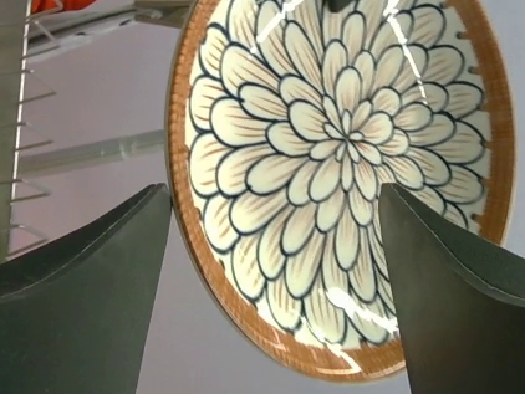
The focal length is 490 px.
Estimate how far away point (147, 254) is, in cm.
12.7
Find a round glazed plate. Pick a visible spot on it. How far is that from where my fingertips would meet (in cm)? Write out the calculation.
Where the fingertips would meet: at (272, 196), depth ≈ 14.9 cm
Round glazed plate: at (304, 105), depth ≈ 22.2 cm
Forward = object depth - fingertip depth = 22.2 - 14.9 = 7.3 cm
Right of the fingertips ≈ 1.2 cm
Down from the fingertips ≈ -3.2 cm
Straight-line distance = √(forward² + right² + down²) = √(7.3² + 1.2² + (-3.2)²) = 8.1 cm
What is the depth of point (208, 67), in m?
0.180
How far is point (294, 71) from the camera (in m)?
0.216
